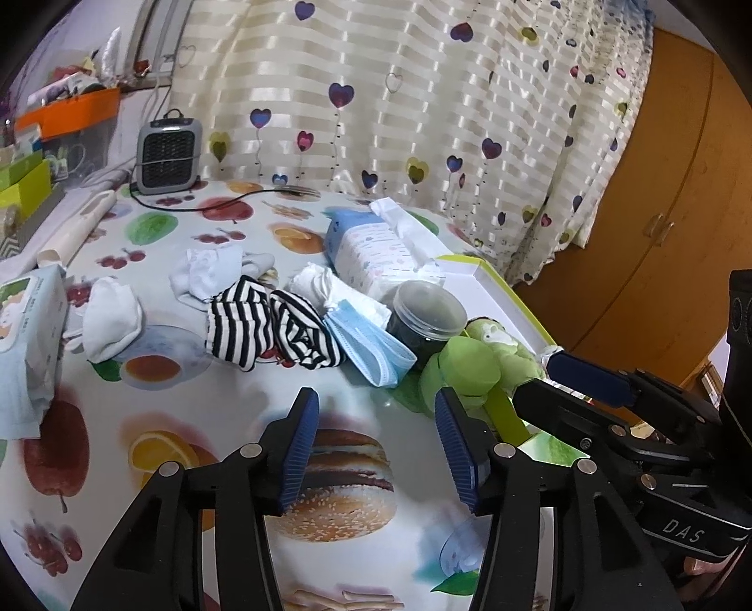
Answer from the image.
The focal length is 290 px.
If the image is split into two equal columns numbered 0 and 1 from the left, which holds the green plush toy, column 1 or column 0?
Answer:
column 1
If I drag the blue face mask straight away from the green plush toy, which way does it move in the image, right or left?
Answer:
left
